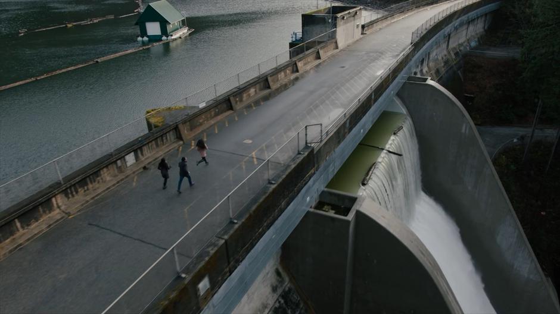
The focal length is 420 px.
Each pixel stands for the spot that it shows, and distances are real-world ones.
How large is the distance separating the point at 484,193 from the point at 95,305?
18.9 meters

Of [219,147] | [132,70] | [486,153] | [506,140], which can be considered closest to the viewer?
[219,147]

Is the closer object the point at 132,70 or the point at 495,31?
the point at 132,70

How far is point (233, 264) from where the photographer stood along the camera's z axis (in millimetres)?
8227

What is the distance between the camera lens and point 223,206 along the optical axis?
870 centimetres

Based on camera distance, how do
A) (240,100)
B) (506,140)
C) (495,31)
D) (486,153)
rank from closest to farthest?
1. (240,100)
2. (486,153)
3. (506,140)
4. (495,31)

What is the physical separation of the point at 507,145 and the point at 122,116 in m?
29.7

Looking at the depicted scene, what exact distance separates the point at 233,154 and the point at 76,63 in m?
40.1

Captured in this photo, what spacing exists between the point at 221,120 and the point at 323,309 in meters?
7.32

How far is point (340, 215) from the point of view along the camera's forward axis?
12414mm

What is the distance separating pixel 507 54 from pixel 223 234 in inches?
1807

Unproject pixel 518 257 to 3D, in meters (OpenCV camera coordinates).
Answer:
(10.64, 4.48, 18.64)

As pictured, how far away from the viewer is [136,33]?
63.3 m

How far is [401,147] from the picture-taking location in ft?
66.5

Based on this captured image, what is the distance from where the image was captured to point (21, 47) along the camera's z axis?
176ft

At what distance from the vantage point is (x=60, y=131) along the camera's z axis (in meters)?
28.0

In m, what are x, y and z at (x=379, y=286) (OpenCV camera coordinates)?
(3.15, 4.08, 13.18)

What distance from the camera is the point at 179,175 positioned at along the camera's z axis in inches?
412

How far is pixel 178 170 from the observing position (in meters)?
11.2

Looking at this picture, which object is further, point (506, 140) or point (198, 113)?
point (506, 140)

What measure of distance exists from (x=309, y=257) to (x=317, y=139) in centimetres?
384

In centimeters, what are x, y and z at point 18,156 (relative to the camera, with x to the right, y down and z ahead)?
(-1559, -5, 2489)

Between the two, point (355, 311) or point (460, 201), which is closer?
point (355, 311)
